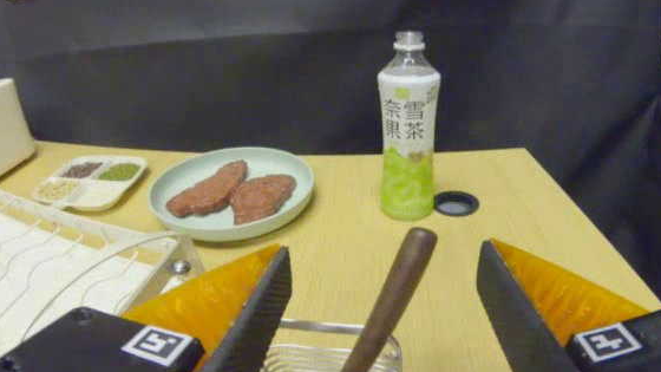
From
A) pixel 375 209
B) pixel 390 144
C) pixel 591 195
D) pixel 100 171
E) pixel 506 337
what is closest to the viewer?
pixel 506 337

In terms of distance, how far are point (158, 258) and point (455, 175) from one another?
35.0cm

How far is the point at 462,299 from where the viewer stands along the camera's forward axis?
27.2 cm

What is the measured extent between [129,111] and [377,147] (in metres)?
0.504

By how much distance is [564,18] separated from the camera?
1.710ft

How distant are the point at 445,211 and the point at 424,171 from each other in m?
0.060

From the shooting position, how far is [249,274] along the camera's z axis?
13.2 cm

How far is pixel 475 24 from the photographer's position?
0.556m

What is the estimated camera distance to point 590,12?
0.502 m

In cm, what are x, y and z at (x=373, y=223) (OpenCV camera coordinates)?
(4.2, 4.4, 38.0)

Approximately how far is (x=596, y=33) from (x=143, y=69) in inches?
34.36

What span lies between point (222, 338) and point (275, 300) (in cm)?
3.8

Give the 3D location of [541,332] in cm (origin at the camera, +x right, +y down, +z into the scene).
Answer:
(5.2, 4.9, 8.3)

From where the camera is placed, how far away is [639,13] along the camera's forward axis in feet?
1.544

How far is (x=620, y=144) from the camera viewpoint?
629 mm

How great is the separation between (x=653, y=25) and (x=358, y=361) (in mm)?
807

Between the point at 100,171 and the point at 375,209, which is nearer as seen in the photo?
the point at 375,209

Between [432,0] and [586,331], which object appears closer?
[586,331]

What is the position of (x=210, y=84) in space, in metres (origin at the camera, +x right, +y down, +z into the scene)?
(-0.223, -0.199, 0.647)

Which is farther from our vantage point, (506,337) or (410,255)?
(410,255)

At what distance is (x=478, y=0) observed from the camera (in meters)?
0.532

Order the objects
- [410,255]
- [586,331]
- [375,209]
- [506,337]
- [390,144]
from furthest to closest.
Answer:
[375,209], [390,144], [410,255], [506,337], [586,331]

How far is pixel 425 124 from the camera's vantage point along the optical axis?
1.103 ft
